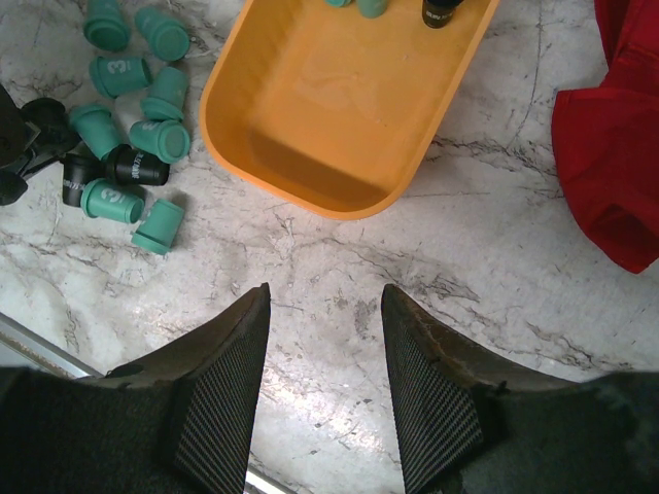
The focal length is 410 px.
Input: Estimate the position of the black cup-shaped capsule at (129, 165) with respect to the gripper's fingertips: three numbers x, y, z in centimetres, camera axes x right, y down, z forward.
Output: -16.4, -8.9, 18.8
